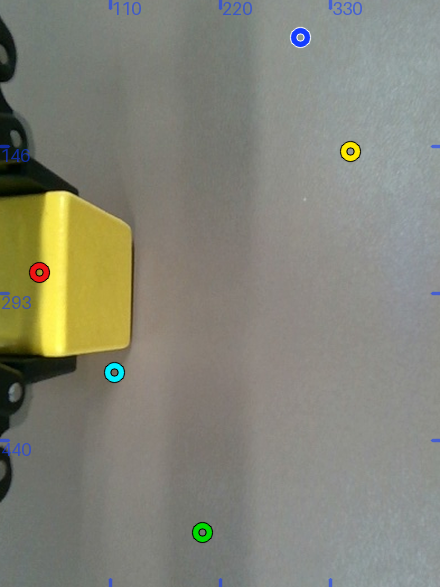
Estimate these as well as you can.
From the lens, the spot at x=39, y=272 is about 12.8 cm away.
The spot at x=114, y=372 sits 17.5 cm from the camera.
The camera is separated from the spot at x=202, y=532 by 15.8 cm.
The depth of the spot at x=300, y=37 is 17.9 cm.
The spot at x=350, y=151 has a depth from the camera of 16.7 cm.
